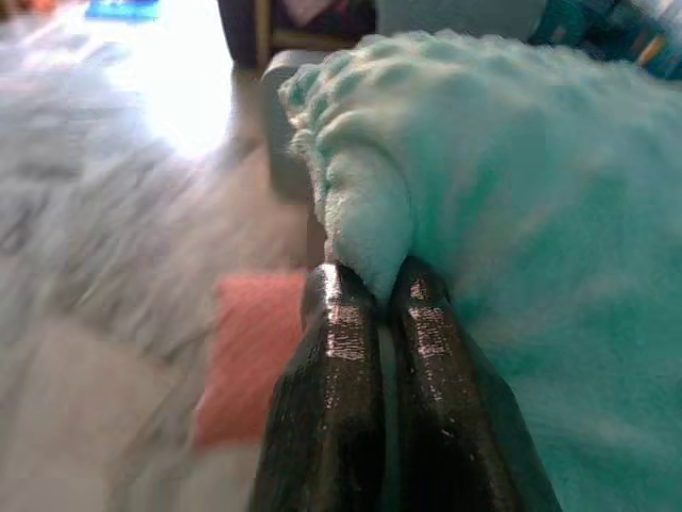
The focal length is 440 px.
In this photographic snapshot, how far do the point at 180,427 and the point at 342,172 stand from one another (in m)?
0.896

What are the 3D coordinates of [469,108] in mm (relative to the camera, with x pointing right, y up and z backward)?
(31, 38, -108)

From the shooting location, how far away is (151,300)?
1.034 m

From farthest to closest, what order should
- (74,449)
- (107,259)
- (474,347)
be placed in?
(107,259)
(74,449)
(474,347)

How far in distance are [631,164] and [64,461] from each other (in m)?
1.003

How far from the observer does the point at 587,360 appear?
0.090m

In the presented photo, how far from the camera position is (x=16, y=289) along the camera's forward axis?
3.310ft

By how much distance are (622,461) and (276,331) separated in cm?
50.4

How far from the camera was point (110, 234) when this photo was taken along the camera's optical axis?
117.0 cm

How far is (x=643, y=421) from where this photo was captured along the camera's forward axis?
0.278 feet

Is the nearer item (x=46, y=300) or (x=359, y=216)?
(x=359, y=216)

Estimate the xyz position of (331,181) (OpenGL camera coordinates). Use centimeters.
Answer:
(-0.3, 1.8, -10.1)

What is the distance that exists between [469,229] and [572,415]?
43 mm

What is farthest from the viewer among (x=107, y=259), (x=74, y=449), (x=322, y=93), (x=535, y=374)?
(x=107, y=259)

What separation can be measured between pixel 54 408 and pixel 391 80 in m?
1.001

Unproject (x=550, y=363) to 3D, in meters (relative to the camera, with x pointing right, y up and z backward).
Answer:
(0.043, -0.022, -0.091)

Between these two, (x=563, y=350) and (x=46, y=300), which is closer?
(x=563, y=350)

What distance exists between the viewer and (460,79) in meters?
0.113

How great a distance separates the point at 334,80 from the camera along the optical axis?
0.467ft

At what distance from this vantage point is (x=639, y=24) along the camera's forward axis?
841 millimetres

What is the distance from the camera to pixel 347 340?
0.214ft

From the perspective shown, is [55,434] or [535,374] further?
[55,434]

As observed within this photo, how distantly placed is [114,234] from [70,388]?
0.447 meters
